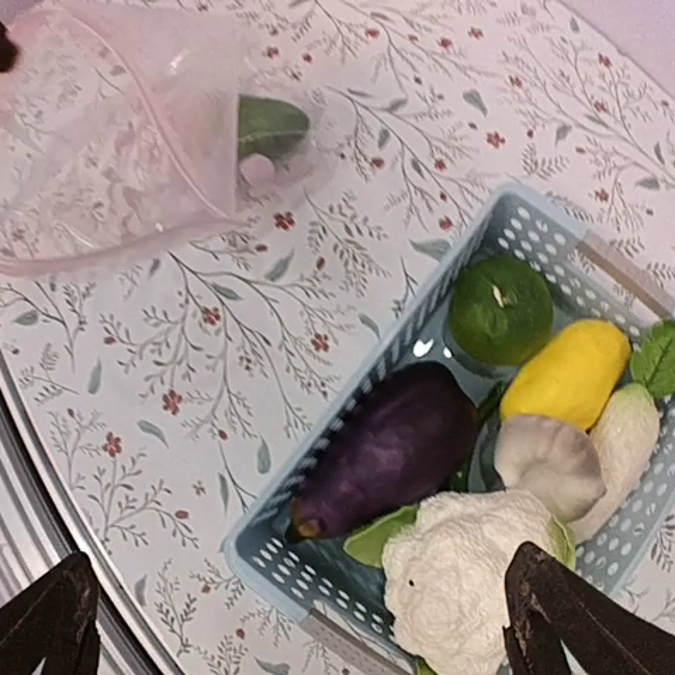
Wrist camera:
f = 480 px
Identify the smaller object in real life: the green leaf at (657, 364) or the dark eggplant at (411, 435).
the green leaf
Which side of the image should the pale white-green vegetable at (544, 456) move toward to become horizontally centred?
left
Using the wrist camera's axes, express the position of the basket at (308, 577) relative to the dark eggplant at (411, 435) as left/right, up/down and forward/back distances.
left by 2.2 inches, then down by 3.9 inches, then forward by 0.8 inches
Going by the photo, to move the white cauliflower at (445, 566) to where the basket at (308, 577) is, would you go right or left?
left
